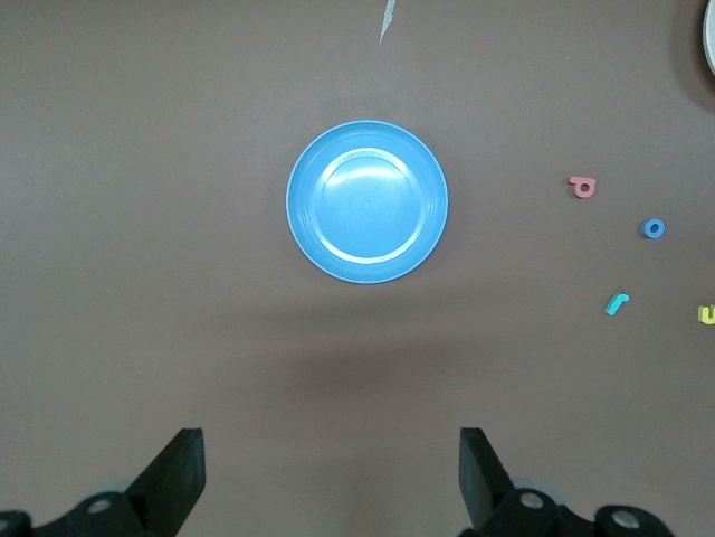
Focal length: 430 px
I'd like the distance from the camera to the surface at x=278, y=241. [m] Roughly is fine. Depth: 0.56 metres.
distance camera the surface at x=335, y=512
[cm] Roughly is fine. The depth is 62 centimetres.
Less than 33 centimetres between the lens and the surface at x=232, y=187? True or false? False
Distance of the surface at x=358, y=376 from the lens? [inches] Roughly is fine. The depth is 23 inches.
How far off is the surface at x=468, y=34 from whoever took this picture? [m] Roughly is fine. It's 0.52 metres away.
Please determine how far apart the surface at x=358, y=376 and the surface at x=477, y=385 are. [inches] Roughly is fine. Straight line: 6 inches.
